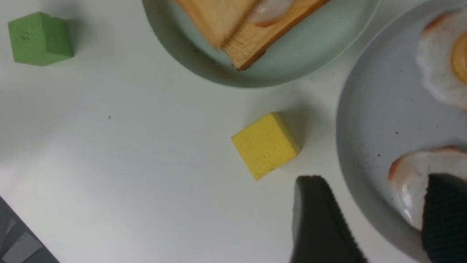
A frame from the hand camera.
From the yellow cube located at (266, 144) to the green cube located at (40, 38): what is the 3D move in camera-relative left/right, up/down and forward/back?
[A] 0.180 m left, then 0.083 m up, then 0.056 m forward
[B] 0.180 m left, then 0.083 m down, then 0.056 m forward
[C] 0.180 m right, then 0.083 m up, then 0.056 m forward
[D] 0.180 m right, then 0.083 m down, then 0.056 m forward
A

From this view, does the green cube located at (40, 38) appear wider than 0.03 m?
[A] Yes
[B] No
A

Quick check: is the yellow cube located at (266, 144) less than 0.02 m wide?
[A] Yes
[B] No
B

